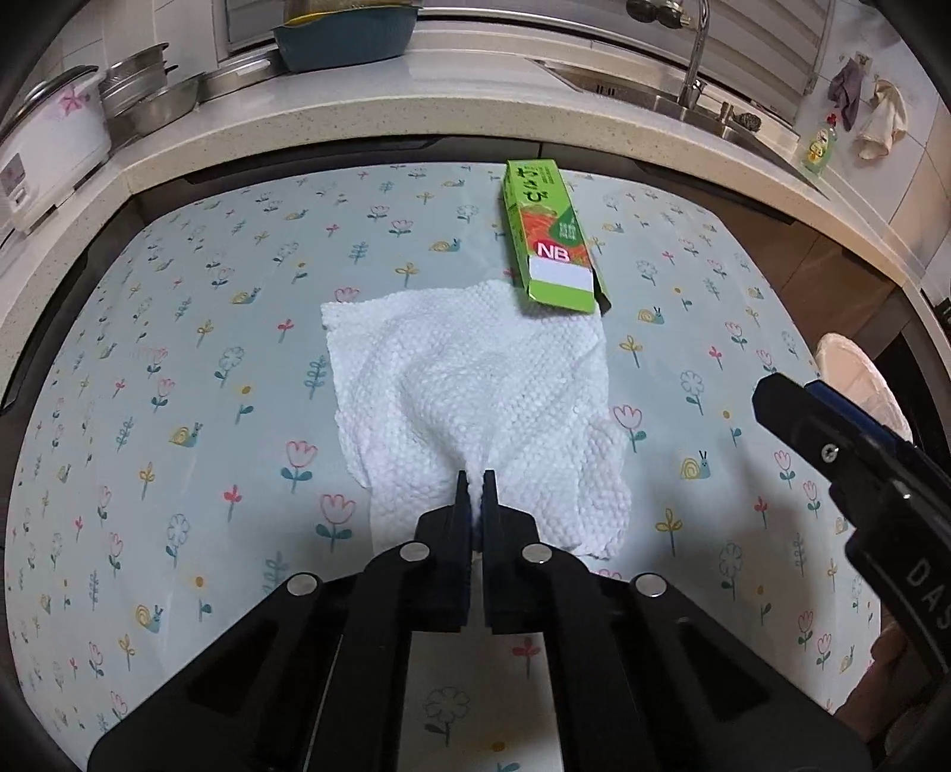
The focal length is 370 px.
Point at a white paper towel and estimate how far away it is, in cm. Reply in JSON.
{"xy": [476, 379], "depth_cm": 16.1}
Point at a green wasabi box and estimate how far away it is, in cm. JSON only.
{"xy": [556, 263], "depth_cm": 18.5}
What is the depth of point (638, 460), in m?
0.152
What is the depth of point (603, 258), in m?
0.232
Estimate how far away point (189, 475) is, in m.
0.132
